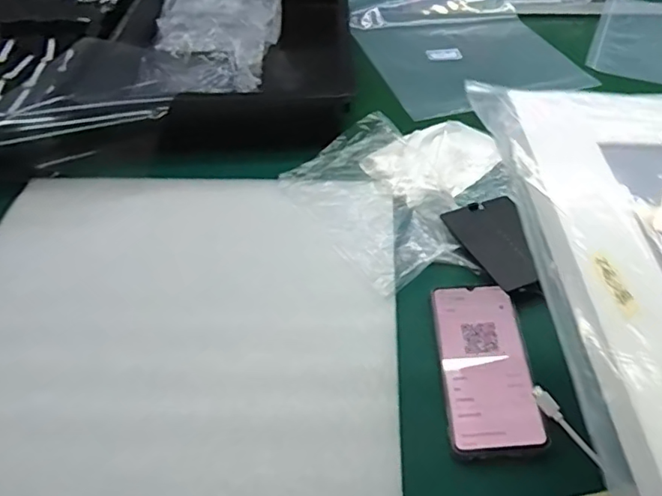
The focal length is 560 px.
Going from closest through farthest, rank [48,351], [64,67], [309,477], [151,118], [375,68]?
[309,477] → [48,351] → [151,118] → [64,67] → [375,68]

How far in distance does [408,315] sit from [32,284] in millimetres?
336

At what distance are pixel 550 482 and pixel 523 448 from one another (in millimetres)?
28

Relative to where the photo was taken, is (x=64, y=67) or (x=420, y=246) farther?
(x=64, y=67)

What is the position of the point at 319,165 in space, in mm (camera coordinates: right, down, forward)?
(-10, -89, 602)

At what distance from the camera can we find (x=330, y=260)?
52.4cm

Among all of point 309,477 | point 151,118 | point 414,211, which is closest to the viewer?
point 309,477

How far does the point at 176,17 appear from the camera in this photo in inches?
30.44

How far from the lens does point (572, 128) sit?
345 millimetres

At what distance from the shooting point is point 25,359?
0.49 meters

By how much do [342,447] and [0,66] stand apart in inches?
23.98

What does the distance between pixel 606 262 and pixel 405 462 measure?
0.682ft

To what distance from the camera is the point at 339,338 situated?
18.37 inches

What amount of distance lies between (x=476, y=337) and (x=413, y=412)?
8.3 cm

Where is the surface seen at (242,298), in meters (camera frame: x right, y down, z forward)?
(-0.074, 0.043, 0.506)

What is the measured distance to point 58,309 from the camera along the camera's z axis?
521 mm

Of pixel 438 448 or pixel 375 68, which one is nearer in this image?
pixel 438 448

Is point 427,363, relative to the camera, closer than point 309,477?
No

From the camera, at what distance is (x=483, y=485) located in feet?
1.28

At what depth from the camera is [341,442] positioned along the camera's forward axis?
1.359 ft

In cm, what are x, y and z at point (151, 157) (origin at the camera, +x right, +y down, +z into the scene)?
(-19.8, -10.3, 65.4)

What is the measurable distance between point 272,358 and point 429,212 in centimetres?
21.1

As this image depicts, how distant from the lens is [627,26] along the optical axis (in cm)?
86.4
